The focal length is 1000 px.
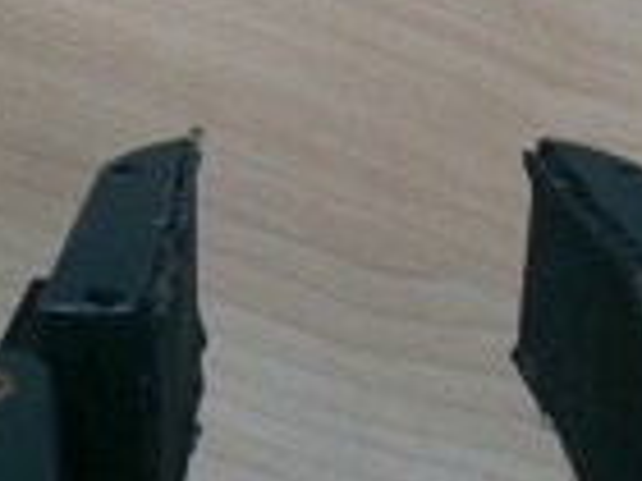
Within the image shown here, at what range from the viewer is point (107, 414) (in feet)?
0.24

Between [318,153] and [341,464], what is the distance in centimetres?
7.1

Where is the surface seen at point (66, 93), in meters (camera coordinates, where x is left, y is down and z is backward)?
(0.058, -0.034, -0.224)

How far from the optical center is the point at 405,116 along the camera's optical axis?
8.99 inches

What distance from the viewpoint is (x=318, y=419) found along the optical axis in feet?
0.61

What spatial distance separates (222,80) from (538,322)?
14.3 centimetres

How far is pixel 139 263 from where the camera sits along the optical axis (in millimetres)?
78

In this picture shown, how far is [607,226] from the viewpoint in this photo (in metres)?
0.09

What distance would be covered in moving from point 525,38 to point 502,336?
0.279 ft

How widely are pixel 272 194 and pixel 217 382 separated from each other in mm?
45

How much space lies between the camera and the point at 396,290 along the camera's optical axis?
7.98 inches

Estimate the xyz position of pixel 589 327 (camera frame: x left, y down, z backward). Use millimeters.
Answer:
(-23, 7, -88)

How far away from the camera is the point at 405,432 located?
0.19 metres

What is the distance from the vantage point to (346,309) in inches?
7.84

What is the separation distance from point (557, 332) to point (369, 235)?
0.11 meters

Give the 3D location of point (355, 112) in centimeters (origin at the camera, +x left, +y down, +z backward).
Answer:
(-0.8, -3.0, -22.8)

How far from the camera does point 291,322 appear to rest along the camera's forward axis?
0.644 ft
